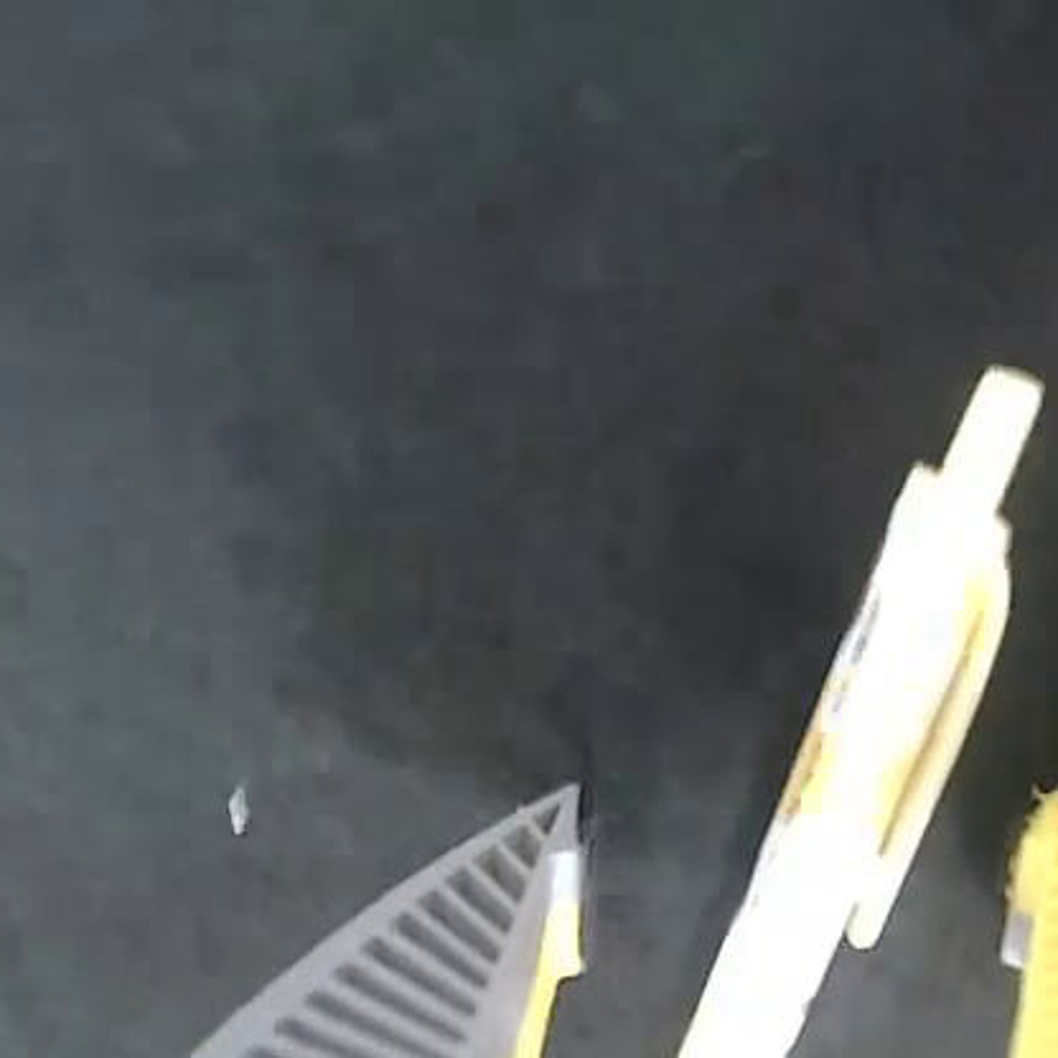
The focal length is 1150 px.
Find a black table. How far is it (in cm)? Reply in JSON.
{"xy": [247, 382], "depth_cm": 12.2}
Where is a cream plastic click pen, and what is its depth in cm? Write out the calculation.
Position in the image: (886, 738)
Edge pixels: (786, 784), (920, 837)
Size in pixels = sqrt((920 - 786)**2 + (837 - 784)**2) = 144 px
Actual size ~ 1.6 cm
Depth = focal length * actual size / size in pixels = 1150 * 1.6 / 144 = 12.8 cm
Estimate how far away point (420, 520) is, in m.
0.12
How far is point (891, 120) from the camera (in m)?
0.10
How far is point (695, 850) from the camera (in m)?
0.13
